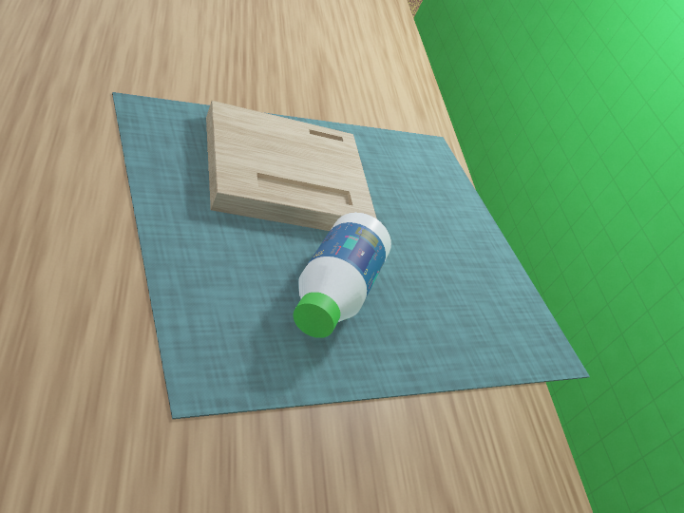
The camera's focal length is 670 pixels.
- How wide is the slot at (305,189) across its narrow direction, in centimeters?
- approximately 1.8 centimetres
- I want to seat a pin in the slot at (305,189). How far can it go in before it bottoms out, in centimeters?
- approximately 0.5 centimetres
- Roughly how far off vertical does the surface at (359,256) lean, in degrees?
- approximately 79°
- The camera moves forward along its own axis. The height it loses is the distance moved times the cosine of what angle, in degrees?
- approximately 50°
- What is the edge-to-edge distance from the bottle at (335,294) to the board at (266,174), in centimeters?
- approximately 1.7 centimetres
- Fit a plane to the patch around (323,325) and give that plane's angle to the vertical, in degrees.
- approximately 0°
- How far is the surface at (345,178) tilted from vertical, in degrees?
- approximately 90°
